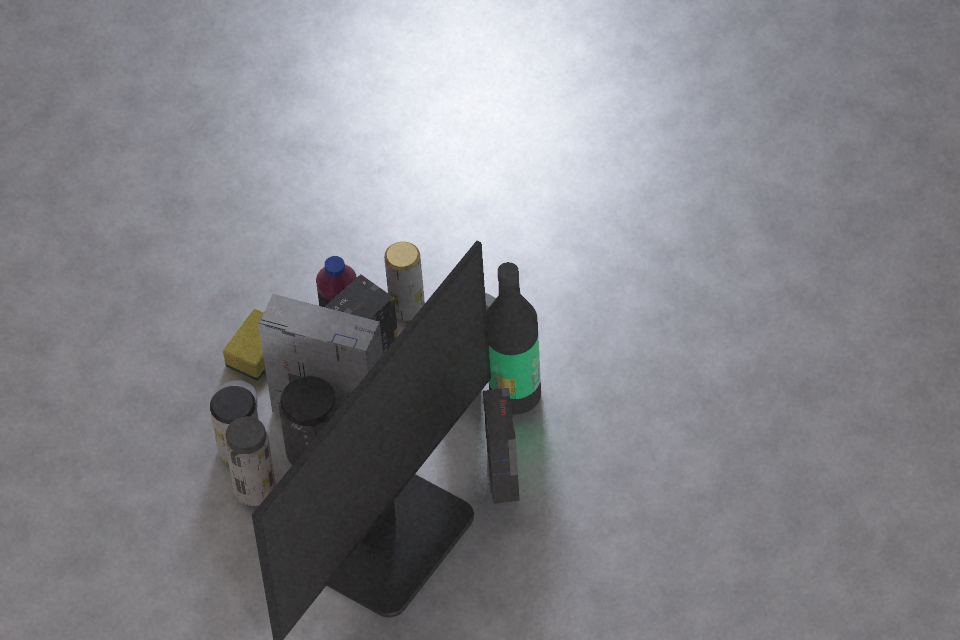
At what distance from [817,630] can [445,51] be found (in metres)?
1.195

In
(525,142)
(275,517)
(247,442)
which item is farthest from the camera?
(525,142)

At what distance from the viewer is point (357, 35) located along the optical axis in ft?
18.524

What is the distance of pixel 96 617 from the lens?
5034mm

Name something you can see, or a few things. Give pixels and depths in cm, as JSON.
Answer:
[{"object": "monitor", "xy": [371, 464], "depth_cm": 489.0}, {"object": "jar", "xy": [249, 460], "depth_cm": 503.1}]

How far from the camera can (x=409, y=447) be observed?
4984 mm

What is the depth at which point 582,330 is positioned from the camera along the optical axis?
17.358ft

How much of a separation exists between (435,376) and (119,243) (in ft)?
2.318

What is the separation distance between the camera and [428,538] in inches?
199.86

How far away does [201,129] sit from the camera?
5547mm

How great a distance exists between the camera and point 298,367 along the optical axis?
200.94 inches

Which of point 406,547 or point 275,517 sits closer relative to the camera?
point 275,517

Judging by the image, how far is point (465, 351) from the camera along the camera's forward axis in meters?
5.005

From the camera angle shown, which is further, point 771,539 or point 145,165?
point 145,165

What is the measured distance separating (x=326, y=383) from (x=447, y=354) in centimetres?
22.6

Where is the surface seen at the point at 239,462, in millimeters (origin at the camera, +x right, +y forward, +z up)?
(-340, 5038, -201)

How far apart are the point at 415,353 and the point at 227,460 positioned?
0.446m

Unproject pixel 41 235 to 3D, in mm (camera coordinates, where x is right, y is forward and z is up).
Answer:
(-669, 5438, 129)
